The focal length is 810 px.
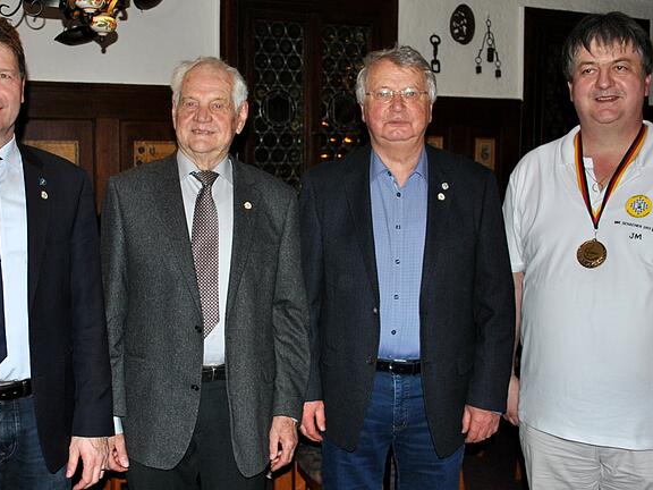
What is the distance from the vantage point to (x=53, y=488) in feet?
7.54

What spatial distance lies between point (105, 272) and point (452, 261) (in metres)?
1.11

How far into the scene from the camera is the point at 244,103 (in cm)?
272

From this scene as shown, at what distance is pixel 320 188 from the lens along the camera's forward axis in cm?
276

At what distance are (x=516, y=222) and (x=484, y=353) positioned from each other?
48 centimetres

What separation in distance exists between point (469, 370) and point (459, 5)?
16.1 ft

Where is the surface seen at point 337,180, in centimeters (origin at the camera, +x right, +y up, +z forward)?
(4, 22, 275)

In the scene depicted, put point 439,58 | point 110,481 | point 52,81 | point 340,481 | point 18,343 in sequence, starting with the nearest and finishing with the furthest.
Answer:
point 18,343 → point 340,481 → point 110,481 → point 52,81 → point 439,58

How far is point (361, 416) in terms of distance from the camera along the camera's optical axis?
104 inches

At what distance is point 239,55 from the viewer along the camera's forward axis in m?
6.08

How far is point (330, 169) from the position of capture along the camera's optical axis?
281cm

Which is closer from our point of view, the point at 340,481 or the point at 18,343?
the point at 18,343

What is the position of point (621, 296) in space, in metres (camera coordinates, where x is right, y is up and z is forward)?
(0.92, -0.16, 2.58)

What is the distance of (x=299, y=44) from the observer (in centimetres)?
643

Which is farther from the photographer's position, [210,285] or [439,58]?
[439,58]

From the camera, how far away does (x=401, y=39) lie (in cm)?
670

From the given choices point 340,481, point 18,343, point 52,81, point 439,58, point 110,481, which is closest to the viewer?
point 18,343

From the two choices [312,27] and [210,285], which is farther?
[312,27]

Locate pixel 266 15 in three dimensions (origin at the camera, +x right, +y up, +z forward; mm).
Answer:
(-457, 1761, 6217)

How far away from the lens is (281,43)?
6.33m

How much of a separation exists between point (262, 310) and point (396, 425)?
59 cm

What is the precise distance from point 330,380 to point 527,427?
703mm

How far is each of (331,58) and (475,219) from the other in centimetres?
412
